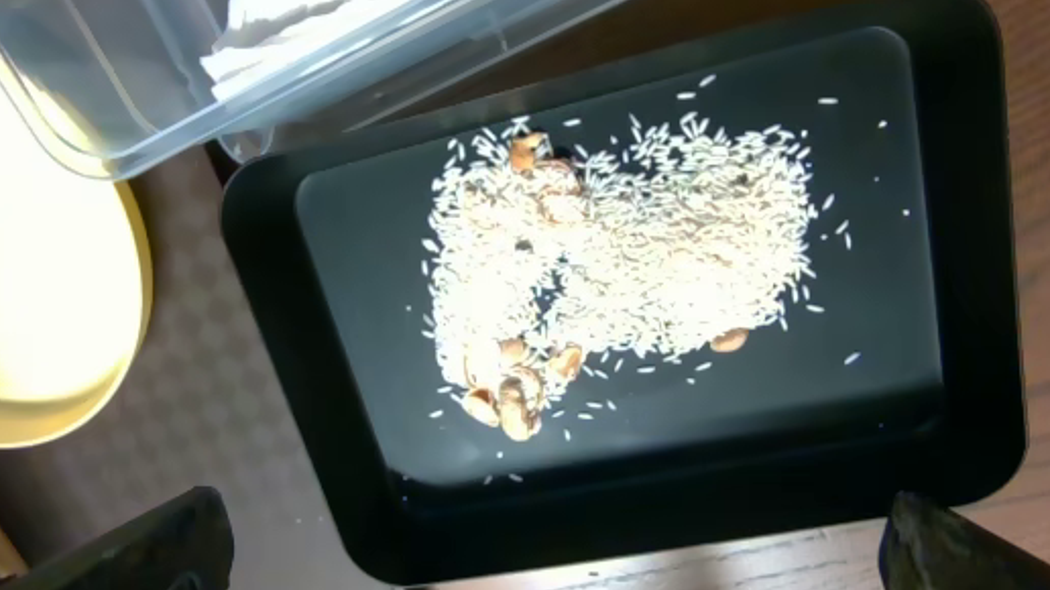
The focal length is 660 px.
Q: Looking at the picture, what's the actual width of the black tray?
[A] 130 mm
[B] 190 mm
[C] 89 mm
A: [B] 190 mm
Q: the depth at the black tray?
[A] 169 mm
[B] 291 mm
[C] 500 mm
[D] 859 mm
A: [B] 291 mm
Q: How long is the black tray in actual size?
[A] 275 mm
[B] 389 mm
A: [A] 275 mm
